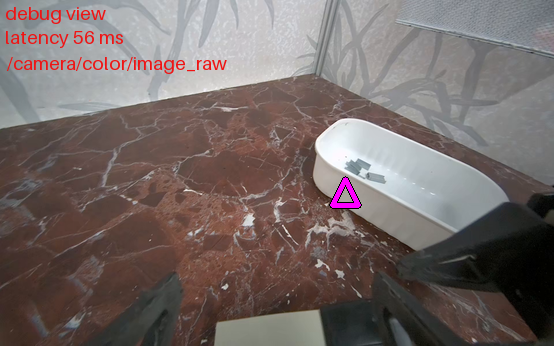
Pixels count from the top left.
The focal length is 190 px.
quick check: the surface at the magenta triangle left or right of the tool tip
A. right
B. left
A. right
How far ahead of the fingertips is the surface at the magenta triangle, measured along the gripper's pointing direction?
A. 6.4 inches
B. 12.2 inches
A. 6.4 inches
